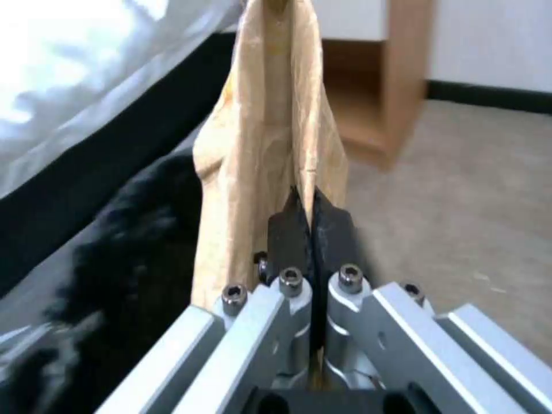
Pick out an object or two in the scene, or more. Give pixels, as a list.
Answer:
- bag [270, 144]

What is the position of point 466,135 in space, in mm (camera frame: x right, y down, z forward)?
(534, -149, 782)

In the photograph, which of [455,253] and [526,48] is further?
[526,48]

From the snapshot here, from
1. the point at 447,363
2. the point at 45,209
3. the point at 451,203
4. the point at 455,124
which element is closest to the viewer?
the point at 447,363

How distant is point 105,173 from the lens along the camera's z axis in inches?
24.68

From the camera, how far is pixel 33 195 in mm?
541

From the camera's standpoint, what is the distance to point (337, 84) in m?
0.96

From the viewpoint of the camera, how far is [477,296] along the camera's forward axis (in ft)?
1.74

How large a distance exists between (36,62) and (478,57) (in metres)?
1.03

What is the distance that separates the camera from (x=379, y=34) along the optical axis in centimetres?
59.5

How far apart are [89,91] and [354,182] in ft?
2.10

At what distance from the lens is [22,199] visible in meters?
0.53

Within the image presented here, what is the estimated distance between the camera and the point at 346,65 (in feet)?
3.26

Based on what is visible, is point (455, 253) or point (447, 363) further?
point (455, 253)

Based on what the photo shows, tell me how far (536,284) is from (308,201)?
24.30 inches

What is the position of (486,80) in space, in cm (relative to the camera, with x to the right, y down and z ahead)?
(60.1, -27.1, 79.6)

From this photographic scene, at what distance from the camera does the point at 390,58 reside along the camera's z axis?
24.49 inches

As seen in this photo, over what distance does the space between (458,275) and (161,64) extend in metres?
0.72
